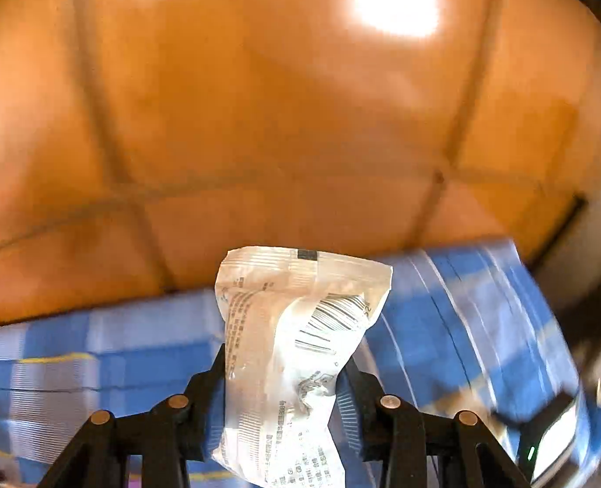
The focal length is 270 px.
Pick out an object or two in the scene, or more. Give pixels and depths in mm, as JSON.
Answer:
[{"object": "plastic packet", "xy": [292, 359], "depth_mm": 93}, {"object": "checked bedsheet", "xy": [66, 359], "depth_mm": 238}]

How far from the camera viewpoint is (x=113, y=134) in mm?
171

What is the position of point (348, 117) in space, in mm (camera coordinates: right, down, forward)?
(46, -120, 231)

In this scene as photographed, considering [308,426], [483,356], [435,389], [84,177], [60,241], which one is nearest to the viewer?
[308,426]

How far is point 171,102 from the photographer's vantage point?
0.569 feet

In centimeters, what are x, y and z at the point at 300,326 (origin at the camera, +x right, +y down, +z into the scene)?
(0.0, 3.0, 9.5)

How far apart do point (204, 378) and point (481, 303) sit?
0.47 m

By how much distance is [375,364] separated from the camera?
0.30 meters

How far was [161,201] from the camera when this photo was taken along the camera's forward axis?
23.7 cm

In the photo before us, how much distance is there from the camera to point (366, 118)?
23.6cm

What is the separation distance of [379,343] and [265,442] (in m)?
0.27

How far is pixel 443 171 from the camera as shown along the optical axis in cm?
31.5

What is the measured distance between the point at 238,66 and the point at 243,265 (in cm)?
15.8

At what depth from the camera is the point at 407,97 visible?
225mm

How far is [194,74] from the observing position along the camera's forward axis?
16.3 centimetres

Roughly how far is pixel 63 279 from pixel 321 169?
35.0cm

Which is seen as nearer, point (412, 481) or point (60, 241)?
point (412, 481)

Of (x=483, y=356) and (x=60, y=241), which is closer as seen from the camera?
(x=60, y=241)
